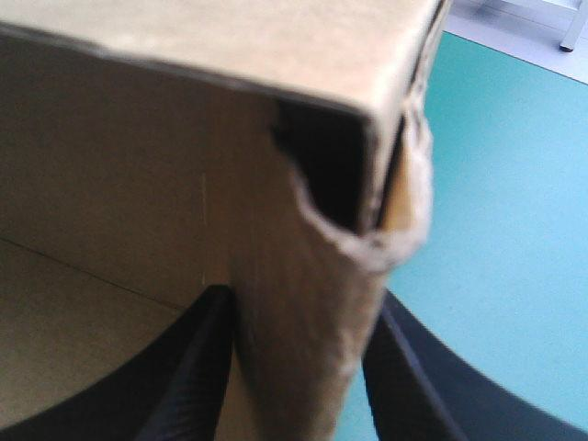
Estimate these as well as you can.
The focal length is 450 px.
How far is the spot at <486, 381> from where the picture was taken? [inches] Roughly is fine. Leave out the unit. 3
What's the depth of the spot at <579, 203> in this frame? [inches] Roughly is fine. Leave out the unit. 12
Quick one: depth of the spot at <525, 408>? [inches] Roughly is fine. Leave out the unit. 3
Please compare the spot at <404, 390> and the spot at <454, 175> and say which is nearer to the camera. spot at <404, 390>
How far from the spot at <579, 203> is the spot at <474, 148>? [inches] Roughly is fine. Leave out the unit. 3
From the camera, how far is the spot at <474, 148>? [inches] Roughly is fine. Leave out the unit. 13
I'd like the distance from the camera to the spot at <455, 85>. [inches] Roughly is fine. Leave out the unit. 15
